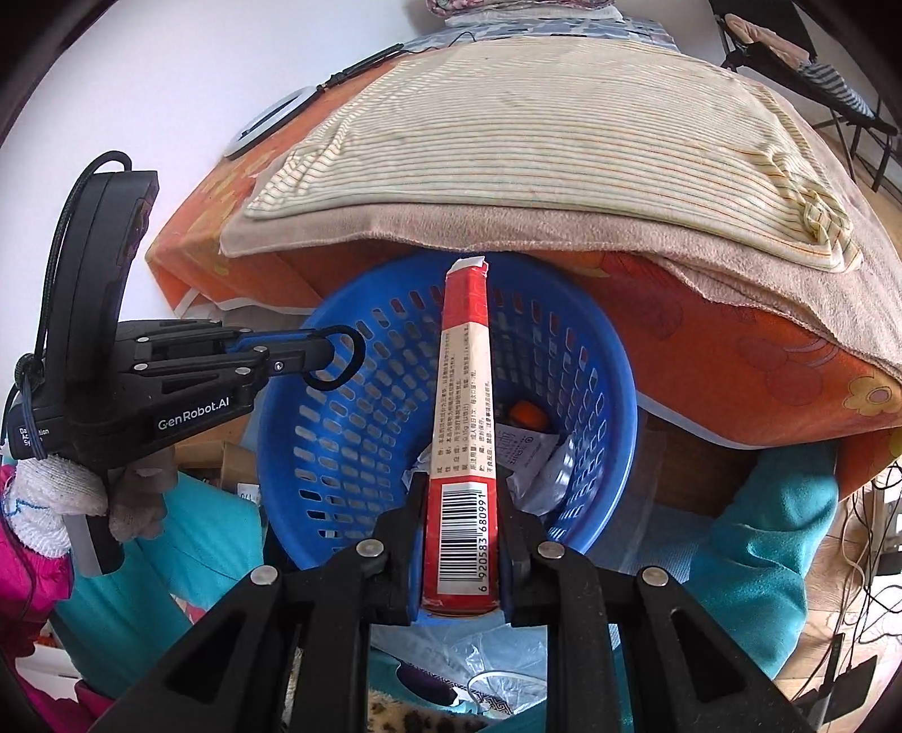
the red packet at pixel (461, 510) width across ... 1.9 centimetres
